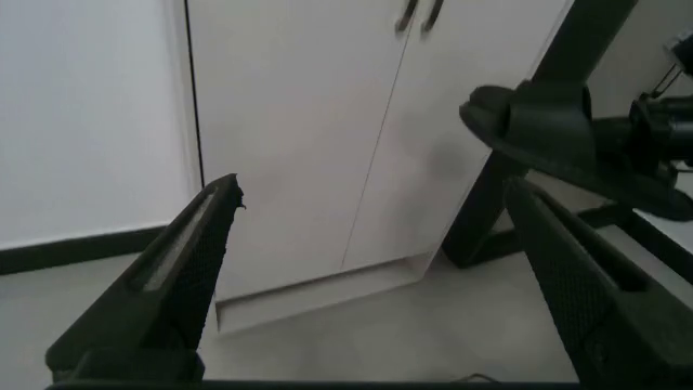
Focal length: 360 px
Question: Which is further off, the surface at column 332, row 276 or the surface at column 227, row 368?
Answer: surface at column 332, row 276

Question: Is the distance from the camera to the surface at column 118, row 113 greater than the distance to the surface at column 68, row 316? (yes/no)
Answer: No

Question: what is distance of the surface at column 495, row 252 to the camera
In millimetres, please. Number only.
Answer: 915

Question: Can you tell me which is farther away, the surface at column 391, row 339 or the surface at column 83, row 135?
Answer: surface at column 391, row 339

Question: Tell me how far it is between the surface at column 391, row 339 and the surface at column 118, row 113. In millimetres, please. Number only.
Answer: 619

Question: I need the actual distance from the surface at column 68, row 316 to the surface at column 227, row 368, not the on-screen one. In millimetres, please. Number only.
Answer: 284

